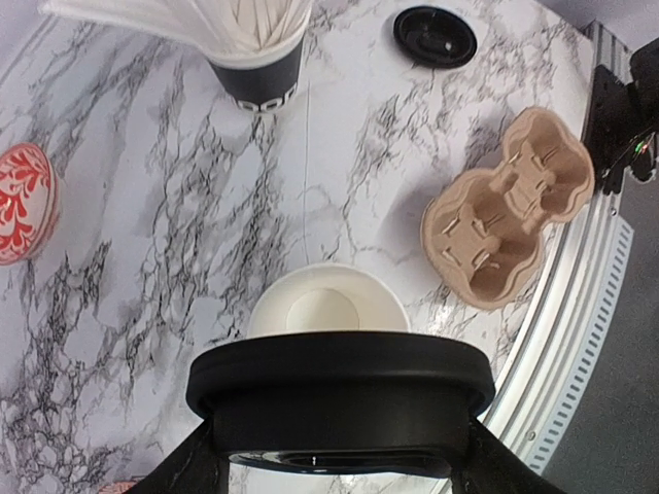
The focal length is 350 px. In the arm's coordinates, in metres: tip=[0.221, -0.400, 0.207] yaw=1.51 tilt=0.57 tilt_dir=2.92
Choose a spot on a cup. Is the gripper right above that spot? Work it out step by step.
Cup: at (259, 79)
Where the gripper would land: (317, 348)
Gap right in the picture ≈ -0.043 m
Gap up in the picture ≈ 0.198 m
Picture right, in the arm's axes = (cos(yaw), sin(yaw)) = (cos(1.51), sin(1.51)) = (0.061, 0.998)
Picture up, in the arm's axes = (-sin(yaw), cos(yaw)) = (-0.998, 0.061)
Move = gap right · picture right + gap up · picture up = -0.043 · (0.061, 0.998) + 0.198 · (-0.998, 0.061) = (-0.200, -0.031) m
Target = tip + move = (0.221, -0.400) + (-0.200, -0.031) = (0.021, -0.431) m
Distance to move = √((-0.200)² + (-0.031)²) = 0.202 m
Lined up (within 0.02 m)? 0.202 ≥ 0.02, so no
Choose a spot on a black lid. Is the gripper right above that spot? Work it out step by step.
Black lid: at (434, 36)
Where the gripper would land: (317, 348)
Gap right in the picture ≈ 0.126 m
Gap up in the picture ≈ 0.314 m
Picture right, in the arm's axes = (cos(yaw), sin(yaw)) = (cos(1.51), sin(1.51)) = (0.061, 0.998)
Picture up, in the arm's axes = (-sin(yaw), cos(yaw)) = (-0.998, 0.061)
Move = gap right · picture right + gap up · picture up = 0.126 · (0.061, 0.998) + 0.314 · (-0.998, 0.061) = (-0.306, 0.145) m
Target = tip + move = (0.221, -0.400) + (-0.306, 0.145) = (-0.085, -0.255) m
Distance to move = √((-0.306)² + 0.145²) = 0.339 m
Lined up (within 0.02 m)? 0.339 ≥ 0.02, so no
